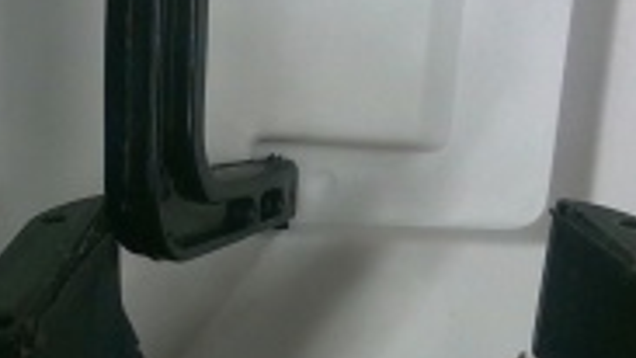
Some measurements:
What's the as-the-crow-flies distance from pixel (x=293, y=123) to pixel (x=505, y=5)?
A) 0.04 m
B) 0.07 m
A
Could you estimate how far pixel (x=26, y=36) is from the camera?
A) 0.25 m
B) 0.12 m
B
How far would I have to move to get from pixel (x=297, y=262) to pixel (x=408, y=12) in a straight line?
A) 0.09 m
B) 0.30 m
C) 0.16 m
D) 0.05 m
D
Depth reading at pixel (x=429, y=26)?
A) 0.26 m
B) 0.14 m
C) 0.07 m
B
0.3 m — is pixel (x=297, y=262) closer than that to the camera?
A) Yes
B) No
A
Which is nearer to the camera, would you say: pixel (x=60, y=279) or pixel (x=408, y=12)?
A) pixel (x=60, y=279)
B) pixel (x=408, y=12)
A
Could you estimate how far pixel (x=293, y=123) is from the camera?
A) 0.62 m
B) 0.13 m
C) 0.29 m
B
